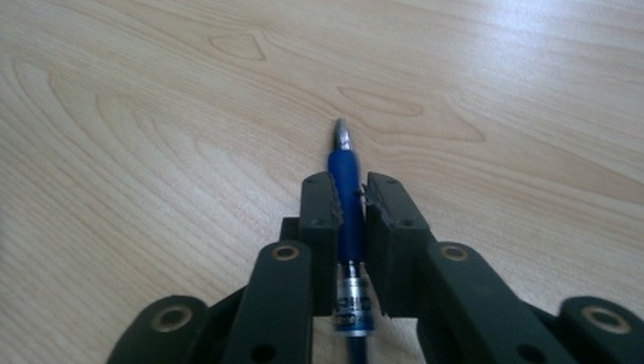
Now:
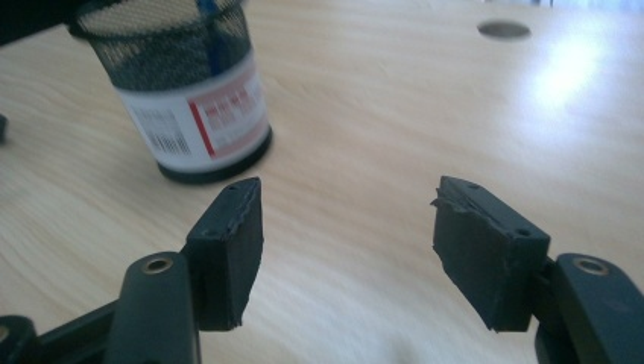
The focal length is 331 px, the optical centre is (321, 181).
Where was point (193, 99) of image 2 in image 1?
out of view
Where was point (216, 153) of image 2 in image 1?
out of view
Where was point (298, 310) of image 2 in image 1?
out of view
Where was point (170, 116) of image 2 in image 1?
out of view
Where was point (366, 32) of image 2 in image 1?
out of view
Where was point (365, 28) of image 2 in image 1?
out of view
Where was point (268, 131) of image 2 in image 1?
out of view
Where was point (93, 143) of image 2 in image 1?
out of view
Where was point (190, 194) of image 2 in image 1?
out of view
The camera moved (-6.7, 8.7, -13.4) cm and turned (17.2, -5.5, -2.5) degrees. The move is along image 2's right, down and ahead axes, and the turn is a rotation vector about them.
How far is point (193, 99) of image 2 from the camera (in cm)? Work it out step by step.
Same point in image 1: out of view, so can't triangulate
Estimated depth ~ 17.1 cm
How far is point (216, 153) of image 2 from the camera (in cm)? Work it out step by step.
Same point in image 1: out of view, so can't triangulate
Estimated depth ~ 19.8 cm
